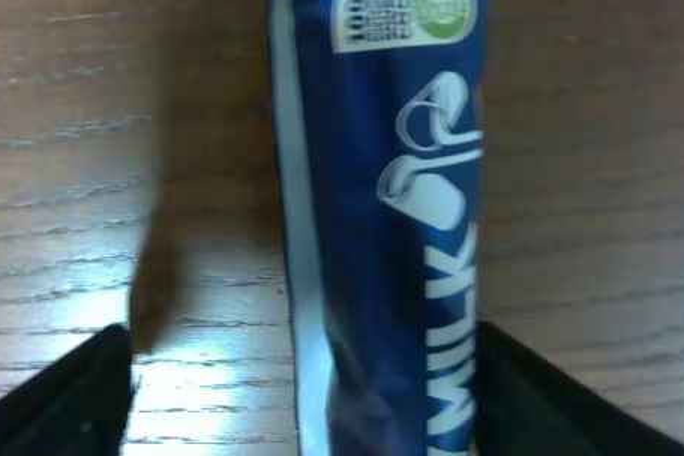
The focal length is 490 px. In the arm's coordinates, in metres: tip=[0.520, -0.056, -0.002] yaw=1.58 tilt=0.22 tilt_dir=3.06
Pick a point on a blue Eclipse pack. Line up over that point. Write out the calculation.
Blue Eclipse pack: pixel (377, 18)
Where the gripper would land: (289, 337)
Offset right in the image ≈ 0.012 m
Offset up in the image ≈ 0.063 m
Image right, in the arm's axes = (cos(yaw), sin(yaw)) = (cos(1.58), sin(1.58)) = (-0.009, 1.000)
Image up, in the arm's axes = (-sin(yaw), cos(yaw)) = (-1.000, -0.009)
Move = offset right × image right + offset up × image up = 0.012 × (-0.009, 1.000) + 0.063 × (-1.000, -0.009) = (-0.063, 0.011) m
Goal = tip + move = (0.520, -0.056) + (-0.063, 0.011) = (0.457, -0.045) m
Length of the move = √((-0.063)² + 0.011²) = 0.064 m
Lined up to begin with (within 0.02 m)? 0.064 ≥ 0.02, so no
